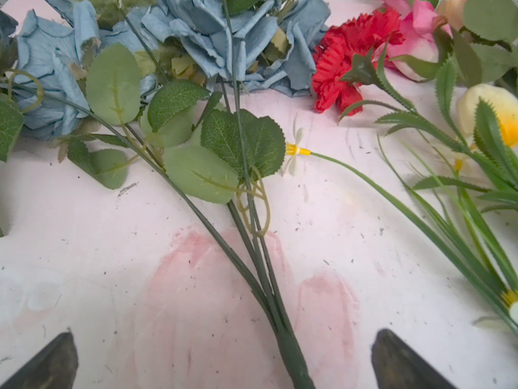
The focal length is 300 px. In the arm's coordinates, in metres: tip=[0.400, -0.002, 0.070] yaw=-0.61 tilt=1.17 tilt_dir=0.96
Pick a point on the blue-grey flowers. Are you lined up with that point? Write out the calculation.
Blue-grey flowers: at (210, 22)
Spot straight below the gripper: (223, 378)
Offset right in the image ≈ -0.009 m
Offset up in the image ≈ 0.178 m
Image right, in the arm's axes = (cos(yaw), sin(yaw)) = (cos(-0.61), sin(-0.61)) = (0.820, -0.573)
Image up, in the arm's axes = (-sin(yaw), cos(yaw)) = (0.573, 0.820)
Move = offset right × image right + offset up × image up = -0.009 × (0.820, -0.573) + 0.178 × (0.573, 0.820) = (0.095, 0.151) m
New position = tip + move = (0.400, -0.002) + (0.095, 0.151) = (0.495, 0.149) m
Length of the move = √(0.095² + 0.151²) = 0.178 m
Lined up (within 0.02 m)? 0.178 ≥ 0.02, so no
